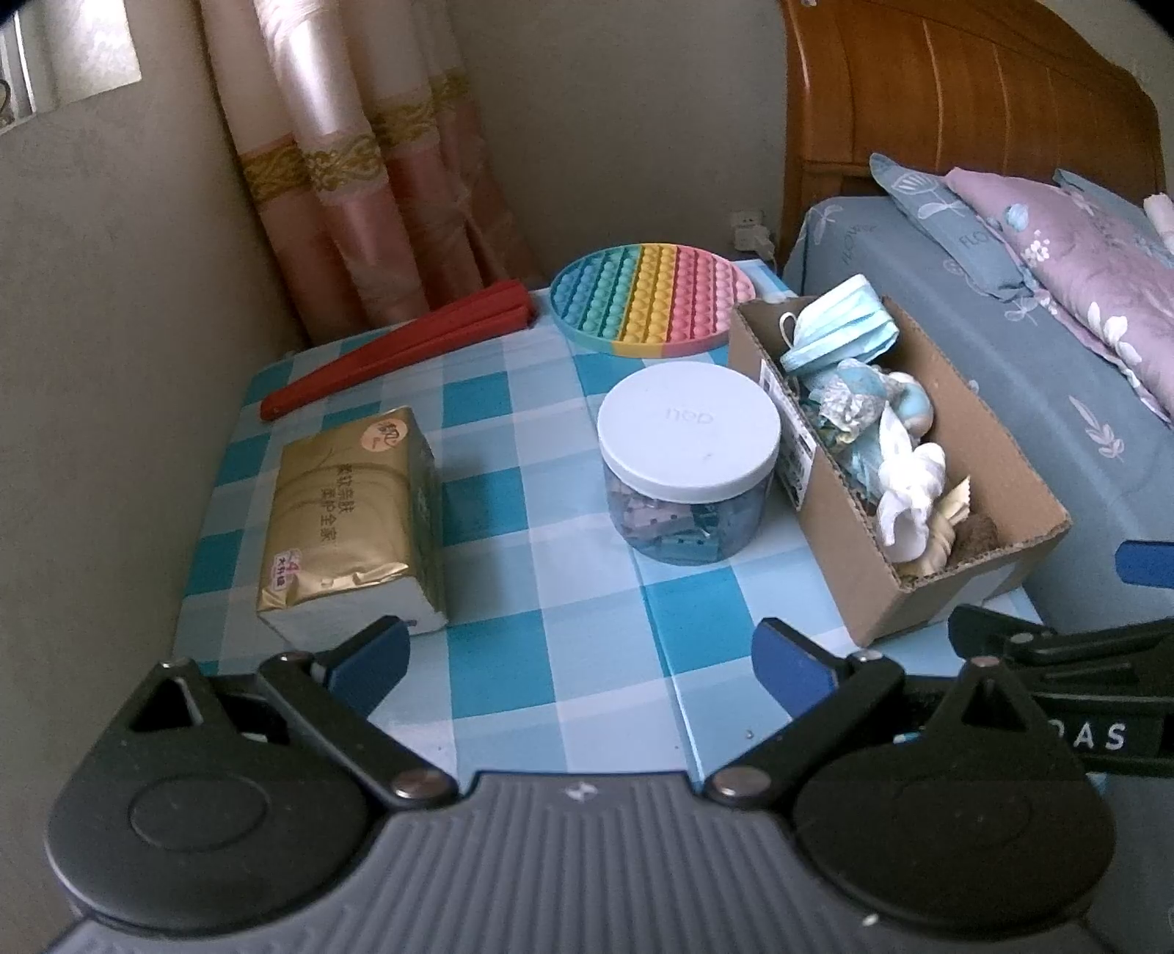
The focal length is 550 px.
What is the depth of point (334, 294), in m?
0.619
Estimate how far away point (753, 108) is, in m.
0.956
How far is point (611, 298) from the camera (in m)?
0.491
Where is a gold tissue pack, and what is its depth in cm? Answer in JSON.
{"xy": [352, 541], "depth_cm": 27.2}
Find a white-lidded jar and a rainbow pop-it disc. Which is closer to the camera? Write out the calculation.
White-lidded jar: at (687, 432), depth ≈ 28.3 cm
Rainbow pop-it disc: at (650, 299), depth ≈ 48.4 cm
Comparison: 28.3 < 48.4
Answer: white-lidded jar
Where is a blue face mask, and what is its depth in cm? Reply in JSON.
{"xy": [845, 323], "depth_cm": 31.9}
